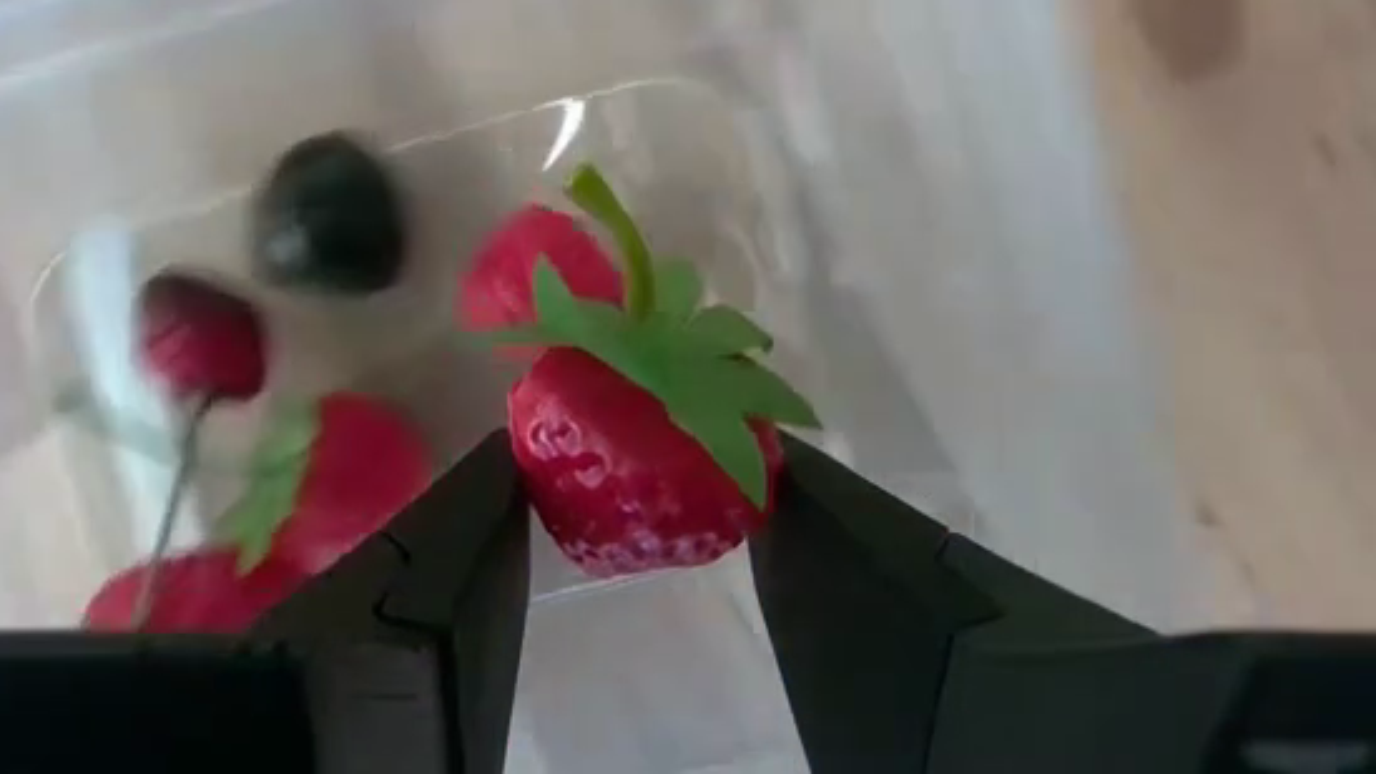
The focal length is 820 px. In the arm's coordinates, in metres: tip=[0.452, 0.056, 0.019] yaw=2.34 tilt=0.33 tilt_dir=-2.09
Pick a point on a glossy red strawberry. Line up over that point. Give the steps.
Glossy red strawberry: pixel (636, 453)
Spot straight below the gripper: (653, 472)
Gap right in the image ≈ -0.002 m
Gap up in the image ≈ 0.007 m
Image right, in the arm's axes = (cos(yaw), sin(yaw)) = (cos(2.34), sin(2.34)) = (-0.696, 0.718)
Image up, in the arm's axes = (-sin(yaw), cos(yaw)) = (-0.718, -0.696)
Move = gap right × image right + gap up × image up = -0.002 × (-0.696, 0.718) + 0.007 × (-0.718, -0.696) = (-0.004, -0.006) m
Goal = tip + move = (0.452, 0.056) + (-0.004, -0.006) = (0.448, 0.050) m
Length of the move = √((-0.004)² + (-0.006)²) = 0.007 m
Already lined up (within 0.02 m)? 0.007 < 0.02, so yes
